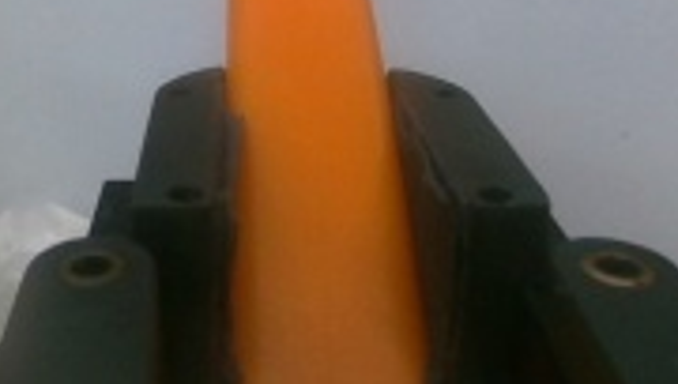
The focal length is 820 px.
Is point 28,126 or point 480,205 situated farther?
point 28,126

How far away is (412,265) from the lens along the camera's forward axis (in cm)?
8.8

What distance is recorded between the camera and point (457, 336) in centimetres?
8.0

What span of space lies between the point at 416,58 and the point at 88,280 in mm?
207

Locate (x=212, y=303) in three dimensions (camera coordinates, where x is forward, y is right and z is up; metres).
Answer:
(0.079, -0.012, -0.010)

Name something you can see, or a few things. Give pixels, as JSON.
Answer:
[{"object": "handle", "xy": [314, 205]}]

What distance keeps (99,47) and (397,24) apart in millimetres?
101

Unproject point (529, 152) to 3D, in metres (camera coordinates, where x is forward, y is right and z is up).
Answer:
(0.238, 0.052, 0.012)

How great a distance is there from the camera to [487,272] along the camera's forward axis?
7.8 centimetres

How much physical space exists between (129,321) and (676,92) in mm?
225

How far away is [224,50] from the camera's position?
266mm

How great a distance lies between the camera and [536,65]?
0.260 meters

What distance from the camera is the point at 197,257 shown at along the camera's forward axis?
0.256 feet

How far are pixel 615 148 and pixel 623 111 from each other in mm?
16

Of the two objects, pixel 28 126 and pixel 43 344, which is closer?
pixel 43 344

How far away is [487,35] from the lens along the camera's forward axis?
269 millimetres

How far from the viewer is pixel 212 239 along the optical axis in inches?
3.08

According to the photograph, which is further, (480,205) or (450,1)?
(450,1)
